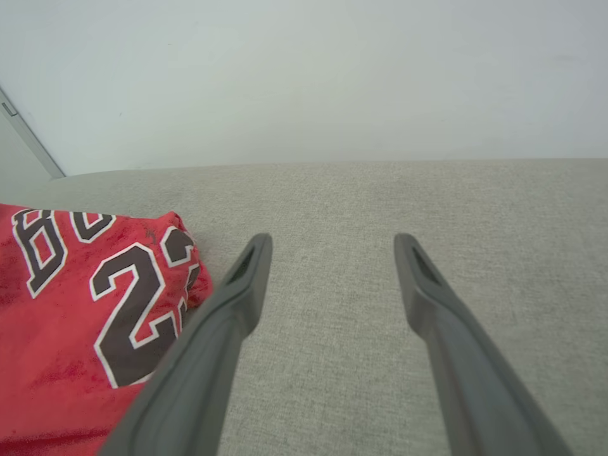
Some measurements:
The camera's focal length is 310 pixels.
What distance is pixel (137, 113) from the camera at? It's about 69.9 cm away.
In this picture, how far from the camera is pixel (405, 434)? Around 15.1 cm.
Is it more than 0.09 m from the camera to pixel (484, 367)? nope
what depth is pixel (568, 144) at 46.3 cm from the camera.
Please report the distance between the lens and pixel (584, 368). Roughly 15.3 cm.
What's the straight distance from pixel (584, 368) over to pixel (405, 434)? Close to 10.6 cm.
